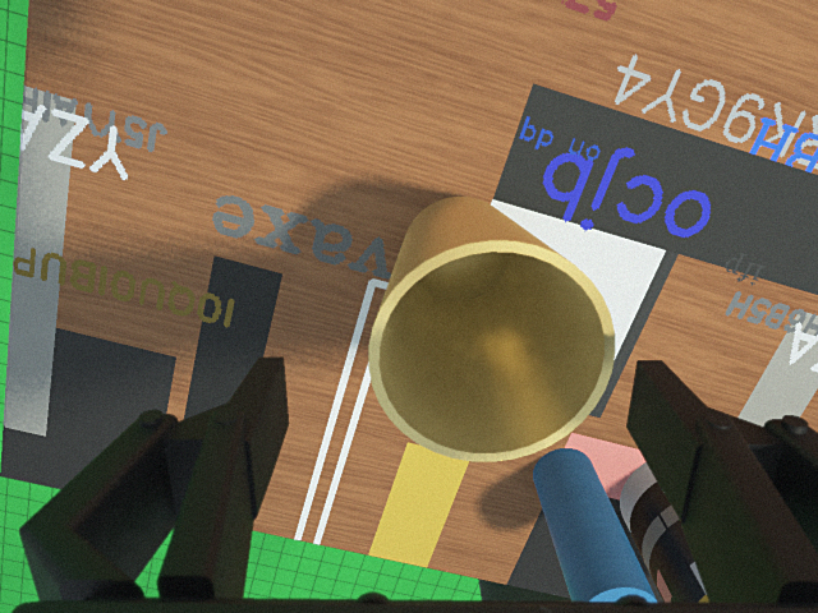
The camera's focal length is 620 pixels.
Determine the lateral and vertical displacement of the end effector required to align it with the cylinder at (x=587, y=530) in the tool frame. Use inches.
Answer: Right 2.3 inches; down 3.9 inches
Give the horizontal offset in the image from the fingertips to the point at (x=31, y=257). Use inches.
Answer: Left 6.8 inches
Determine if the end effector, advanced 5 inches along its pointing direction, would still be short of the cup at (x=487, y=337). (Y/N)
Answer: N
